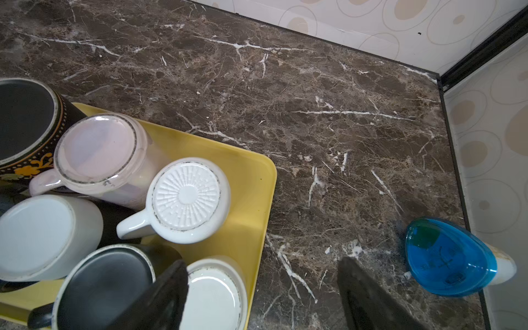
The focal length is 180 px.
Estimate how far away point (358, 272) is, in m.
0.08
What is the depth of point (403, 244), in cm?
30.8
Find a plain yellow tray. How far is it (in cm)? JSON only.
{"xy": [237, 241], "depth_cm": 27.4}
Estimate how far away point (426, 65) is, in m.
0.49
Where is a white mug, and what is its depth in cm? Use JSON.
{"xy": [186, 211], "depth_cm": 19.9}
